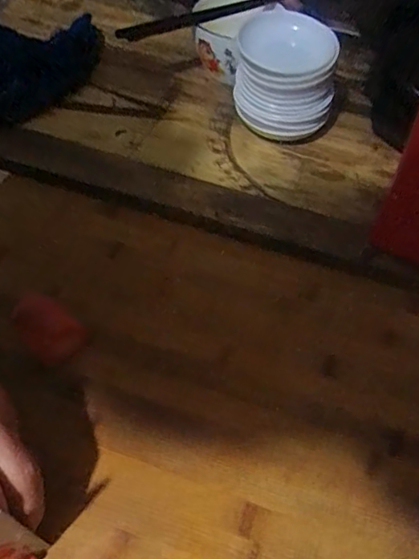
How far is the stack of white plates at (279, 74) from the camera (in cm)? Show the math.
Opposite edges: (282, 5), (282, 142)
Actual span ≈ 13.4 cm
Span in the image = 142 - 5 = 137 px
Focal length ≈ 480 px
Distance = focal length · actual span / span in the image = 480 · 13.4 / 137 = 46.9 cm
